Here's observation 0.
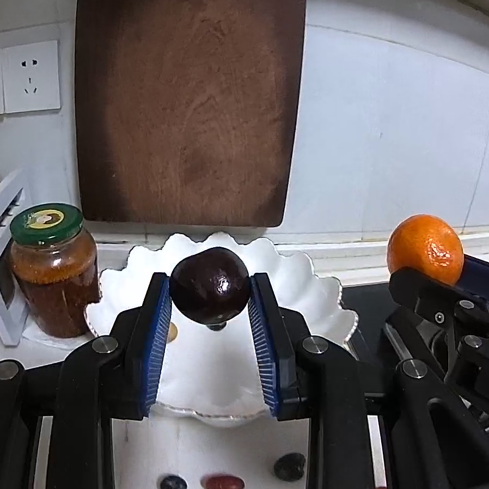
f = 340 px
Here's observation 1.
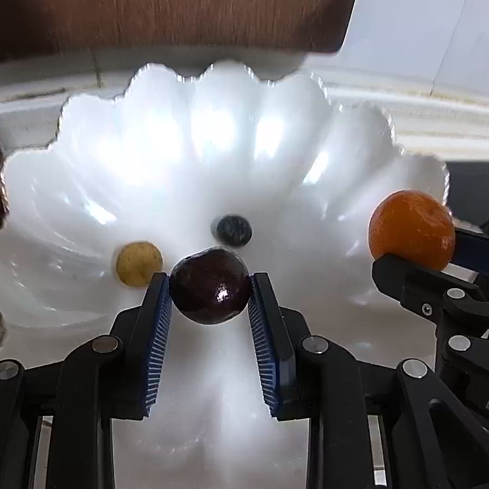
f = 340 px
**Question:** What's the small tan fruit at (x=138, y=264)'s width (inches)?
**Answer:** 1.1 inches

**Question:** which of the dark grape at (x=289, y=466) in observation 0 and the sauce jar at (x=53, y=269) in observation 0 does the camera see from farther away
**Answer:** the sauce jar

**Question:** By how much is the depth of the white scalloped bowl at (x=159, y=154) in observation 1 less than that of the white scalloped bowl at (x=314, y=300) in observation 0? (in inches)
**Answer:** 5.6 inches

